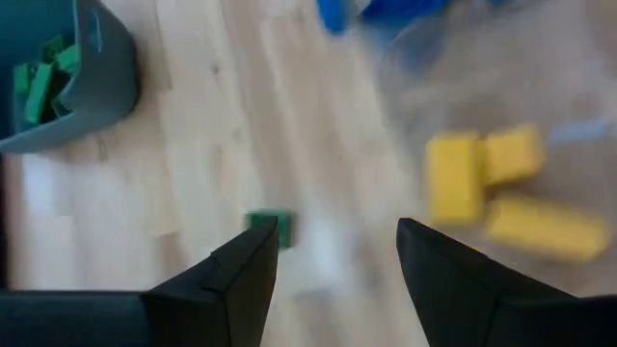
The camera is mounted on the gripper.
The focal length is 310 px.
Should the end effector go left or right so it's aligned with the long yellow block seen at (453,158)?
right

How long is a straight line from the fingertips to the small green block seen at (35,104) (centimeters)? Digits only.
38.6

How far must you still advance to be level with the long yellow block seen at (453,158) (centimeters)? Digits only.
11.9

